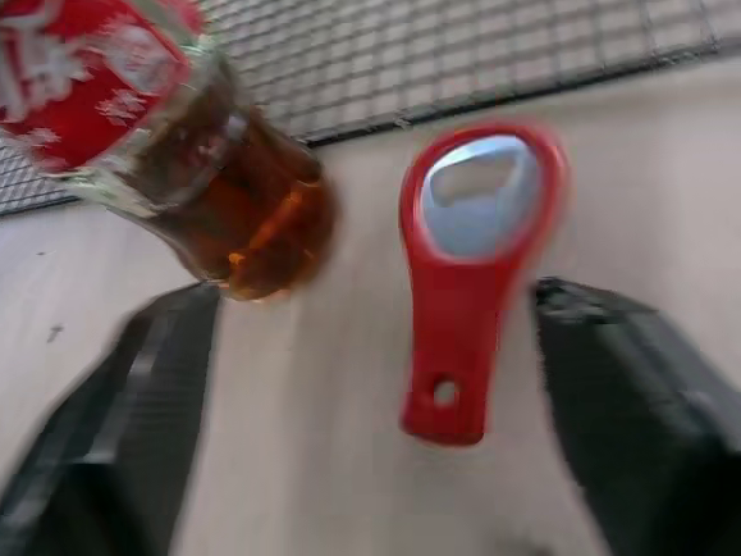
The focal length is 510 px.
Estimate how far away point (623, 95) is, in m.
0.148
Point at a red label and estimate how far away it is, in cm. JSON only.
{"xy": [71, 68], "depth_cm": 10.2}
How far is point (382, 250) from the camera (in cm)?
16.1
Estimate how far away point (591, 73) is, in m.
0.155
